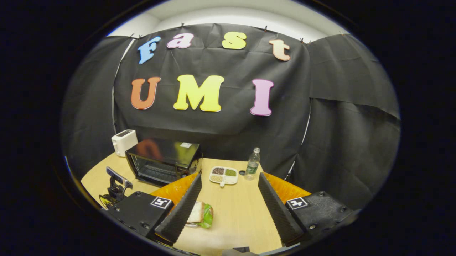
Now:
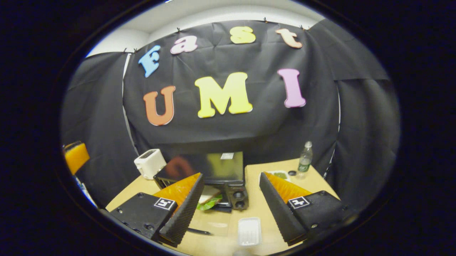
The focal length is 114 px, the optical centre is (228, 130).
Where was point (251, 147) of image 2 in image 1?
[214, 143]
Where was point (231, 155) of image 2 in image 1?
[189, 145]
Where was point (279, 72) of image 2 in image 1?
[254, 81]
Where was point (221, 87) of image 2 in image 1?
[198, 86]
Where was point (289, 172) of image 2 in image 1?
[240, 172]
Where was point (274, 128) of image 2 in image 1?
[235, 130]
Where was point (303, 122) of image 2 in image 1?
[266, 130]
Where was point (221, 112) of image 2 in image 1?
[193, 107]
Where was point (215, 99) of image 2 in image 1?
[191, 95]
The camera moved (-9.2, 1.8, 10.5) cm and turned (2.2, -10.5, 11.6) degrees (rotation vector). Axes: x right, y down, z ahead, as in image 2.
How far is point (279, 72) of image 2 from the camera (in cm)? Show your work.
Same point in image 1: (254, 81)
Lens distortion: too large to triangulate
Estimated depth ≈ 59.1 cm
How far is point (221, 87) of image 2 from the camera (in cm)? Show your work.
Same point in image 1: (198, 86)
Lens distortion: too large to triangulate
Estimated depth ≈ 66.3 cm
